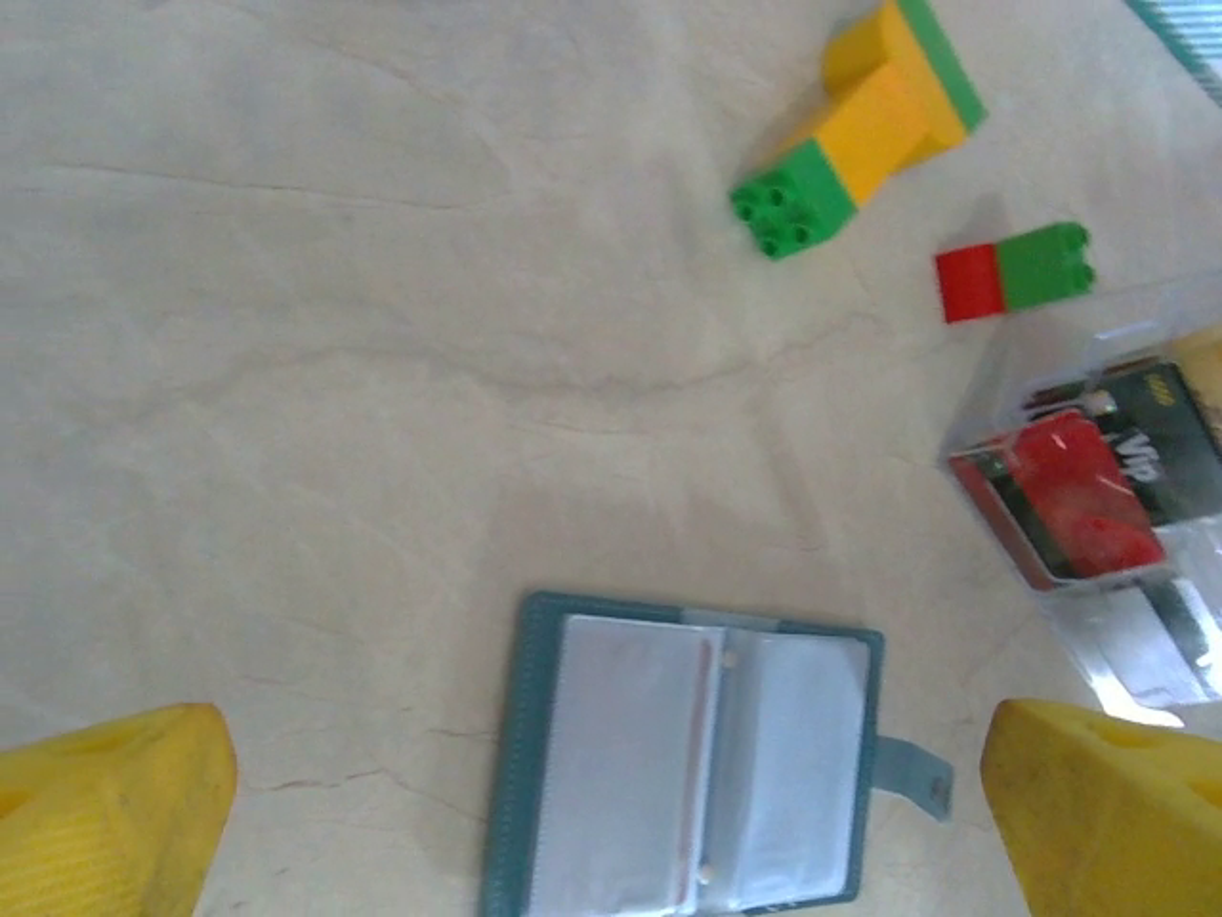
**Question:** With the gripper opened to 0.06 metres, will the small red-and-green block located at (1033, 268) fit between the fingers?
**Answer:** Yes.

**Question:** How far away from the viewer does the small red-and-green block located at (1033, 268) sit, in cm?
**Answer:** 31.7

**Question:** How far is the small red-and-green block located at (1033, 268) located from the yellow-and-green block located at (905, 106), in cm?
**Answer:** 9.2

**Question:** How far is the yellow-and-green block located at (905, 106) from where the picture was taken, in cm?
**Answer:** 28.6

